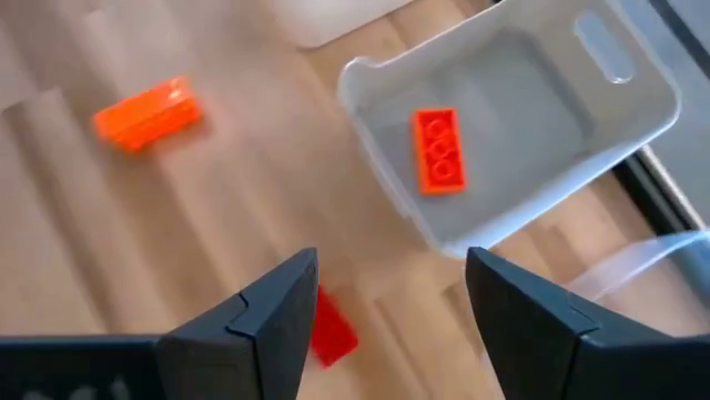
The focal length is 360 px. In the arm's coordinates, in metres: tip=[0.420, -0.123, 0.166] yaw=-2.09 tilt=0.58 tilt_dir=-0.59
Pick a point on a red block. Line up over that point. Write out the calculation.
Red block: pixel (334, 339)
Where the gripper would land: (364, 272)
Error right in the image ≈ -0.022 m
Error up in the image ≈ -0.046 m
Image right, in the arm's axes = (cos(yaw), sin(yaw)) = (cos(-2.09), sin(-2.09)) = (-0.496, -0.868)
Image up, in the arm's axes = (-sin(yaw), cos(yaw)) = (0.868, -0.496)
Move = error right · image right + error up · image up = -0.022 · (-0.496, -0.868) + (-0.046) · (0.868, -0.496) = (-0.029, 0.042) m
Goal = tip + move = (0.420, -0.123) + (-0.029, 0.042) = (0.391, -0.081) m
Length of the move = √((-0.029)² + 0.042²) = 0.051 m
Lined up before the move (within 0.02 m)? 0.051 ≥ 0.02, so no
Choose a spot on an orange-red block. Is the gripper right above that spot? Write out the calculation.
Orange-red block: pixel (156, 112)
Where the gripper would land: (364, 272)
Error right in the image ≈ -0.152 m
Error up in the image ≈ 0.110 m
Image right, in the arm's axes = (cos(yaw), sin(yaw)) = (cos(-2.09), sin(-2.09)) = (-0.496, -0.868)
Image up, in the arm's axes = (-sin(yaw), cos(yaw)) = (0.868, -0.496)
Move = error right · image right + error up · image up = -0.152 · (-0.496, -0.868) + 0.110 · (0.868, -0.496) = (0.171, 0.077) m
Goal = tip + move = (0.420, -0.123) + (0.171, 0.077) = (0.591, -0.046) m
Length of the move = √(0.171² + 0.077²) = 0.188 m
Lined up (within 0.02 m)? 0.188 ≥ 0.02, so no
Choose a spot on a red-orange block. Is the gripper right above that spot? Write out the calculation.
Red-orange block: pixel (437, 137)
Where the gripper would land: (364, 272)
Error right in the image ≈ 0.054 m
Error up in the image ≈ 0.101 m
Image right, in the arm's axes = (cos(yaw), sin(yaw)) = (cos(-2.09), sin(-2.09)) = (-0.496, -0.868)
Image up, in the arm's axes = (-sin(yaw), cos(yaw)) = (0.868, -0.496)
Move = error right · image right + error up · image up = 0.054 · (-0.496, -0.868) + 0.101 · (0.868, -0.496) = (0.061, -0.097) m
Goal = tip + move = (0.420, -0.123) + (0.061, -0.097) = (0.481, -0.220) m
Length of the move = √(0.061² + (-0.097)²) = 0.115 m
Lined up (within 0.02 m)? 0.115 ≥ 0.02, so no
